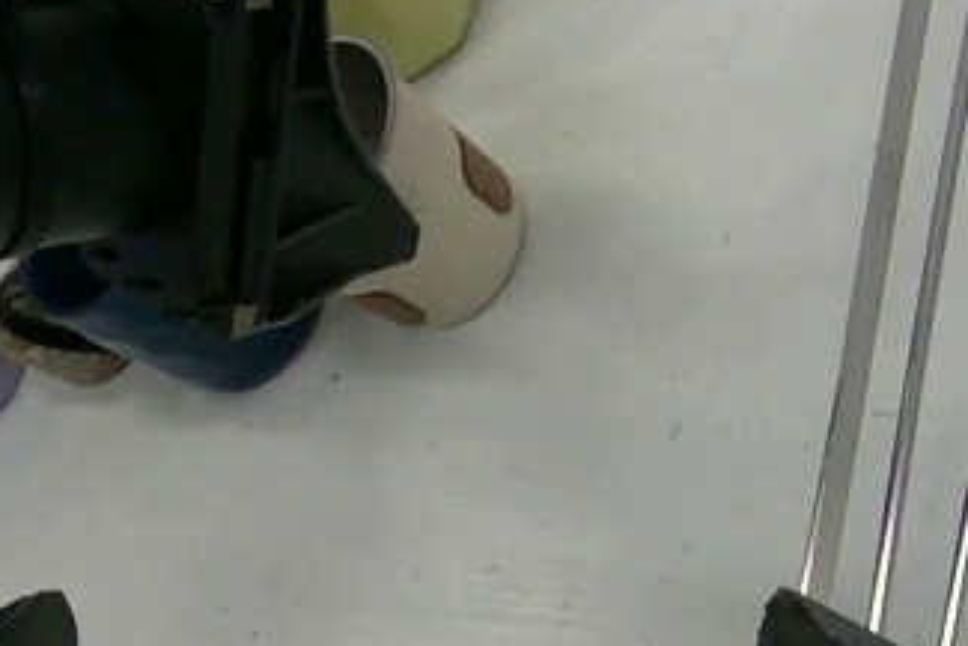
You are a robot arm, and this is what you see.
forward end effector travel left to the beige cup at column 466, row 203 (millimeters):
226
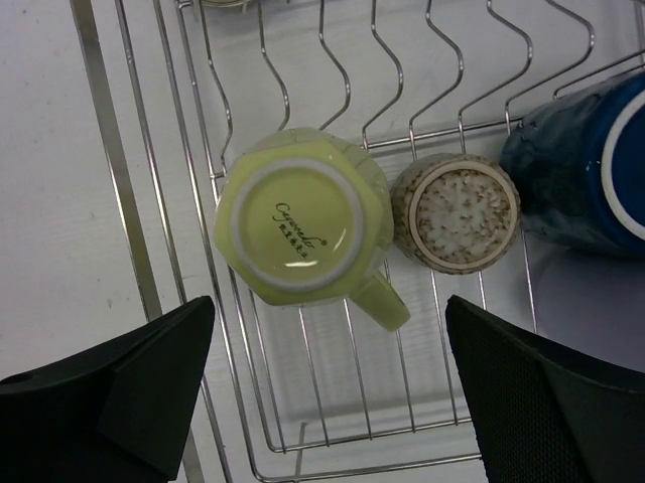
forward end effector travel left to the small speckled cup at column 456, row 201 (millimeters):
71
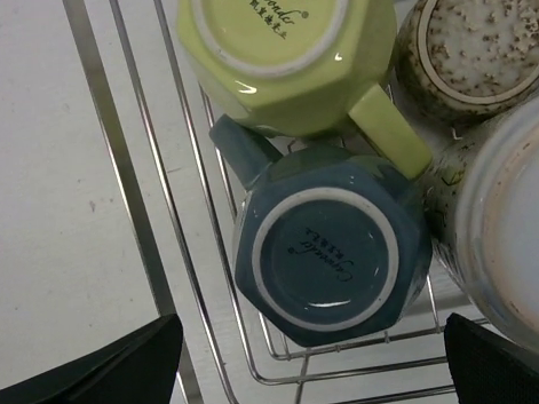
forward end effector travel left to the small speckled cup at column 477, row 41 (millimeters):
116
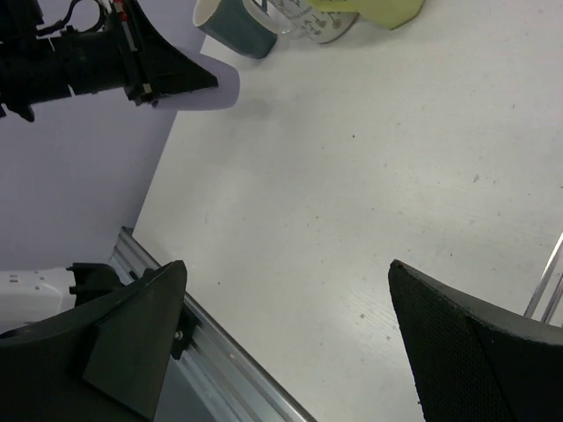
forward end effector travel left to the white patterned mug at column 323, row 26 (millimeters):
373
